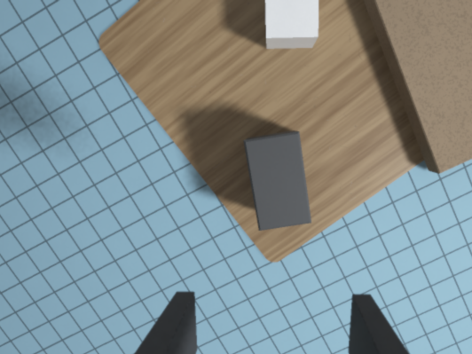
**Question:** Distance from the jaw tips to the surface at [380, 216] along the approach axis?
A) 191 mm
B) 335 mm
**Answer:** A) 191 mm

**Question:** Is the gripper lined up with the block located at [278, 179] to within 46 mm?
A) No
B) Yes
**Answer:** B) Yes

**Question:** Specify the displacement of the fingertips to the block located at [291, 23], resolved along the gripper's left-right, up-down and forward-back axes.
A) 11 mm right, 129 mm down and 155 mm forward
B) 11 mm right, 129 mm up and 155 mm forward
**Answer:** B) 11 mm right, 129 mm up and 155 mm forward

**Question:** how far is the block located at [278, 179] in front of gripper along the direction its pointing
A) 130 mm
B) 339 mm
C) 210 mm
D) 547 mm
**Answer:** A) 130 mm

